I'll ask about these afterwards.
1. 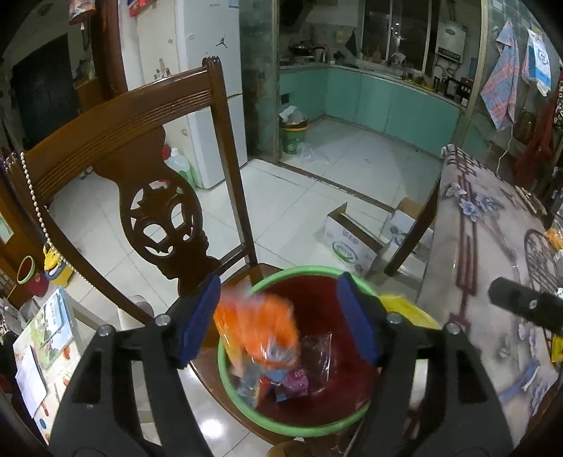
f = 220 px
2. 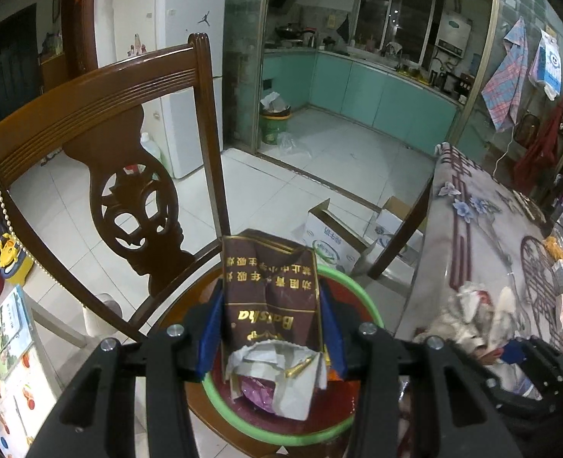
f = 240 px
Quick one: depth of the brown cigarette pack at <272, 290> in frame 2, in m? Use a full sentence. The brown cigarette pack at <272, 290> in frame 2 lies at roughly 0.10 m from the camera.
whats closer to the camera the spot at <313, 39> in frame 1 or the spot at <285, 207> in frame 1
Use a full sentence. Of the spot at <313, 39> in frame 1 and the spot at <285, 207> in frame 1, the lower depth value goes to the spot at <285, 207> in frame 1.
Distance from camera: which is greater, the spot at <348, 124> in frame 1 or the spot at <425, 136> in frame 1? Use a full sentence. Checking the spot at <348, 124> in frame 1 against the spot at <425, 136> in frame 1, the farther from the camera turns out to be the spot at <348, 124> in frame 1.
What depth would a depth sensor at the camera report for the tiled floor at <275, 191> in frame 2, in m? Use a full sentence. Along the camera's viewing axis, the tiled floor at <275, 191> in frame 2 is 1.46 m out.
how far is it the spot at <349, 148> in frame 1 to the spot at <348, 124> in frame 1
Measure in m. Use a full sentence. The estimated distance from the spot at <348, 124> in frame 1 to the spot at <349, 148> in frame 1 is 0.72 m.
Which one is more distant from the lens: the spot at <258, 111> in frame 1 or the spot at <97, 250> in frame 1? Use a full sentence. Measured from the camera, the farther of the spot at <258, 111> in frame 1 and the spot at <97, 250> in frame 1 is the spot at <258, 111> in frame 1.
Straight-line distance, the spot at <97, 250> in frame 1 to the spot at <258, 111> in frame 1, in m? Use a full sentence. The straight-line distance between the spot at <97, 250> in frame 1 and the spot at <258, 111> in frame 1 is 1.60 m.
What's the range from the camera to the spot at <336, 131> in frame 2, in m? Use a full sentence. The camera is separated from the spot at <336, 131> in frame 2 by 2.20 m.
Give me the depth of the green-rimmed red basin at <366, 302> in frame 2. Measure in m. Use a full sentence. The green-rimmed red basin at <366, 302> in frame 2 sits 0.30 m from the camera.
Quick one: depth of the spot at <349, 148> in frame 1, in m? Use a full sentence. The spot at <349, 148> in frame 1 appears at a camera distance of 1.99 m.
